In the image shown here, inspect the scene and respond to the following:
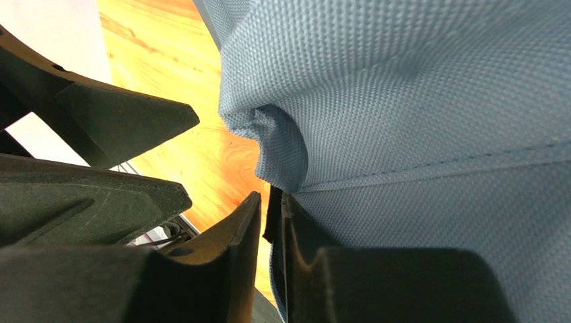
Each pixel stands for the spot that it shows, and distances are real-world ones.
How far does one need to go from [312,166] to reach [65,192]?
3.52 inches

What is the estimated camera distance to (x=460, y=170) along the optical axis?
6.9cm

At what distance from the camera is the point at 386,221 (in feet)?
0.29

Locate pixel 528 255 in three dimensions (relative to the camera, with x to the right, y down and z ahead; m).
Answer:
(0.054, 0.021, 0.063)

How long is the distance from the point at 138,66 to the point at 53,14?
16.8cm

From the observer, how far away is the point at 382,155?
8.2 cm

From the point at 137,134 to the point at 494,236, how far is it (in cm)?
18.6

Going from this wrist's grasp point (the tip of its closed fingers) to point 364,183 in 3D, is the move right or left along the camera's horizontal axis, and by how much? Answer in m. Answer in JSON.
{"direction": "right", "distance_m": 0.031}

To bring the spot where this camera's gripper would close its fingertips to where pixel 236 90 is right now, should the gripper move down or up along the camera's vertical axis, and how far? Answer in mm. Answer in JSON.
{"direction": "up", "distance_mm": 39}

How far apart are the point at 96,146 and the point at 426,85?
7.46 inches

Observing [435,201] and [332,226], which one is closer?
[435,201]

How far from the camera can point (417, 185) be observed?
78 mm

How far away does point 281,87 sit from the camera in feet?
0.24

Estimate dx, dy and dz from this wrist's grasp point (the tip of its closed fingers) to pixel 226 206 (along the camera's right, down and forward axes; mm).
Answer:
(-64, 39, 211)

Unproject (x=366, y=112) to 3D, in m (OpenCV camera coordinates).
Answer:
(0.023, -0.013, 0.078)

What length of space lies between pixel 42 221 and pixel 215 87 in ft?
0.70

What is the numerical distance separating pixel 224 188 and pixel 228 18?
236mm

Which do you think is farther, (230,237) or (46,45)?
(46,45)

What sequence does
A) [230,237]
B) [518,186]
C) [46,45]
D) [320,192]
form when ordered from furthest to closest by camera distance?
[46,45] → [320,192] → [230,237] → [518,186]

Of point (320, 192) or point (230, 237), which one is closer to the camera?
point (230, 237)

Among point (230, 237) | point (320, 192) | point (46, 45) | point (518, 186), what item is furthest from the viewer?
point (46, 45)

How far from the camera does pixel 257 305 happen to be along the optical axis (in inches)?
14.98

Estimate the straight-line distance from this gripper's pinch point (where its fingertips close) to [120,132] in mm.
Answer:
107

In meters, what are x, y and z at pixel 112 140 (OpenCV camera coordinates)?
(-0.107, -0.012, 0.181)

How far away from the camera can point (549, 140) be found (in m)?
0.06

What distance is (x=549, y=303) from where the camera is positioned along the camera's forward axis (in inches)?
2.45

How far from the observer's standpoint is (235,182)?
326 mm
